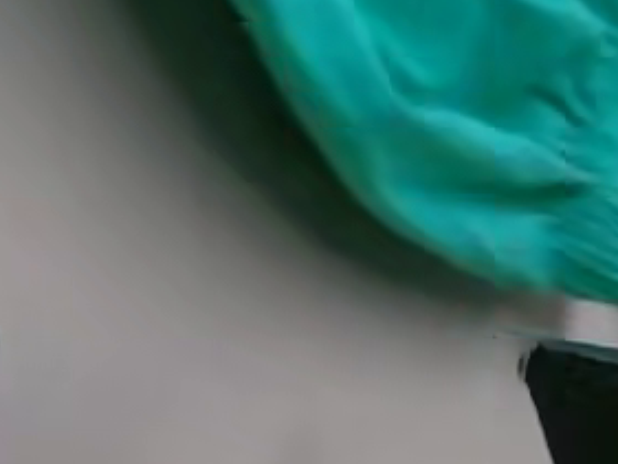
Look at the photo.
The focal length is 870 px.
Question: Does the surface at column 493, row 170 sit beyond the 8.3 cm mark from the camera?
a: No
b: Yes
Answer: b: Yes

Question: What depth would a depth sensor at the camera report for the surface at column 341, row 148?
a: 46.8 cm
b: 17.9 cm
c: 28.9 cm
d: 75.7 cm
Answer: b: 17.9 cm

Question: Work out how far the surface at column 344, row 9 is from the surface at column 493, row 170.
a: 5.4 cm
b: 1.6 cm
c: 3.0 cm
Answer: a: 5.4 cm

Question: Can you tell if the surface at column 344, row 9 is more than 40 cm away from the camera?
a: Yes
b: No
Answer: b: No

Question: Give me the range from the camera to the surface at column 449, row 201.
a: 142.5 cm
b: 74.0 cm
c: 19.9 cm
d: 38.4 cm
Answer: c: 19.9 cm

Question: What's the depth of the surface at column 363, row 188 in this frame?
a: 37.5 cm
b: 76.4 cm
c: 18.4 cm
d: 9.0 cm
Answer: c: 18.4 cm

Question: From this vantage point, how far off is the surface at column 359, row 133?
a: 17.8 cm
b: 12.2 cm
c: 26.0 cm
Answer: a: 17.8 cm

Question: Find out if the surface at column 517, row 229 is farther than 8.9 cm from the camera
a: Yes
b: No
Answer: a: Yes

